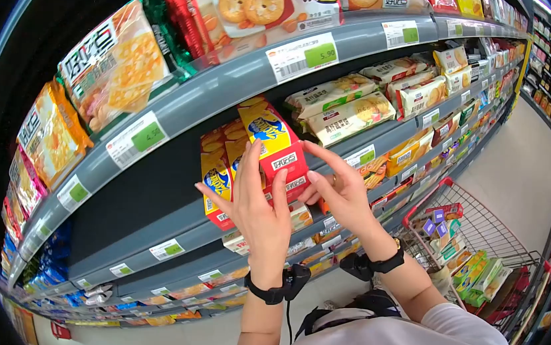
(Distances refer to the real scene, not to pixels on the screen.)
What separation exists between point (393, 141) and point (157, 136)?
1.457 ft

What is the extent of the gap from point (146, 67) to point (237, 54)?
94 mm

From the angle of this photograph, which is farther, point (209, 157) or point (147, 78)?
point (209, 157)

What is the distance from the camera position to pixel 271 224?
240mm

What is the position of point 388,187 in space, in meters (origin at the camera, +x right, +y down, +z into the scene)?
(0.369, 0.050, 0.595)

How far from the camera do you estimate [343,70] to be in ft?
1.963

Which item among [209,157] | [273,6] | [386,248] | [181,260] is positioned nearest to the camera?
[273,6]

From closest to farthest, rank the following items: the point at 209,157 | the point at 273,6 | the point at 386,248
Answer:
the point at 273,6
the point at 386,248
the point at 209,157

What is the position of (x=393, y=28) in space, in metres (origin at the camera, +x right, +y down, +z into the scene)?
(0.160, -0.198, 0.194)

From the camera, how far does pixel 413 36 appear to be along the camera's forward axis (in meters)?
0.205

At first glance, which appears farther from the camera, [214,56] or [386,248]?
[386,248]

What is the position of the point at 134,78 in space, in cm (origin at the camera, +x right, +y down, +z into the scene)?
(-14.4, -9.3, 15.4)

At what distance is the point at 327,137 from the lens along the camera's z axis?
0.369 meters

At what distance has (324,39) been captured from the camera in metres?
0.190

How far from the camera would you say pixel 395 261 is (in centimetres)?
25.9

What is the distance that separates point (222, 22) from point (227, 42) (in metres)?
0.023

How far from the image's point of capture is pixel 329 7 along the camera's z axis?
167 mm

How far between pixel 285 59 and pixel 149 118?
0.158 meters

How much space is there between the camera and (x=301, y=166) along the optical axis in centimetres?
27.4

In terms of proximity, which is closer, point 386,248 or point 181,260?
point 386,248

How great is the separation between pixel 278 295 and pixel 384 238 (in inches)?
7.22

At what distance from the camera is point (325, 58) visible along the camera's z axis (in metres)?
0.203

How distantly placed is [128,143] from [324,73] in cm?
58.8
